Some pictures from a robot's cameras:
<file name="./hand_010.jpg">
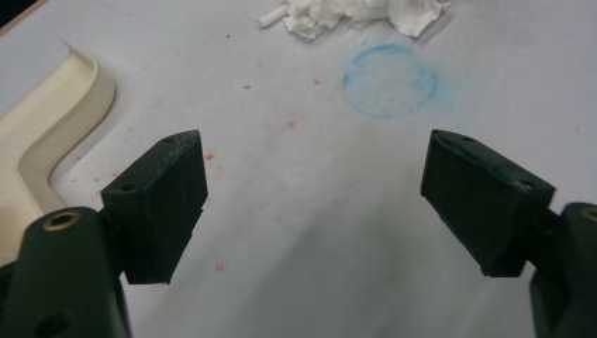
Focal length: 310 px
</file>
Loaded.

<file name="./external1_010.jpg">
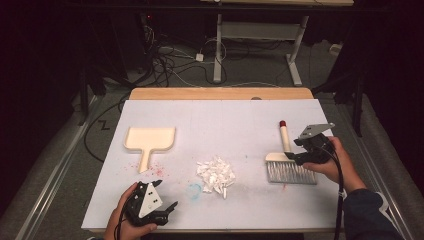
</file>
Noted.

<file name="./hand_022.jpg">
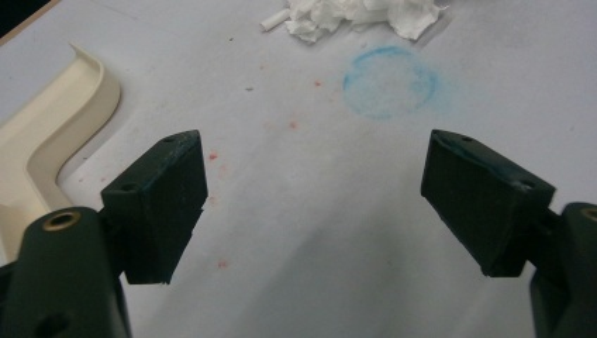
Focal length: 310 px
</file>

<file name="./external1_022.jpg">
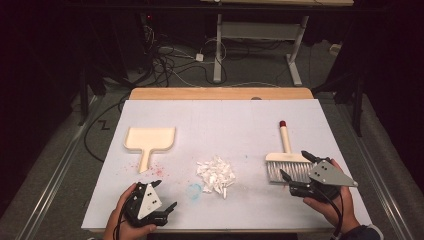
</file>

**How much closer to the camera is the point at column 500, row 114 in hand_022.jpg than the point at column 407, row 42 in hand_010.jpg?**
0.031 metres

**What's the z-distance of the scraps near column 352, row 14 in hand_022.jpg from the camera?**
About 0.180 metres

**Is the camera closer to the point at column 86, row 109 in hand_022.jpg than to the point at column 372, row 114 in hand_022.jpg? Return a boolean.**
False

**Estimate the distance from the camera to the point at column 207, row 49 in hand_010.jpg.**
About 0.207 metres

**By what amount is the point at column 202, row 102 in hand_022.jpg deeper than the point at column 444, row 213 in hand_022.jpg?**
About 0.095 metres

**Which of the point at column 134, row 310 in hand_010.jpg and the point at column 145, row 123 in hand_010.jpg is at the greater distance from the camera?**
The point at column 145, row 123 in hand_010.jpg

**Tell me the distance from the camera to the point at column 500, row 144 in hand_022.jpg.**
About 0.124 metres

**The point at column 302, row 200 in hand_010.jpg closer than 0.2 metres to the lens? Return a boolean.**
True

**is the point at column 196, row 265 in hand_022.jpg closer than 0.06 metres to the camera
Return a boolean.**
False

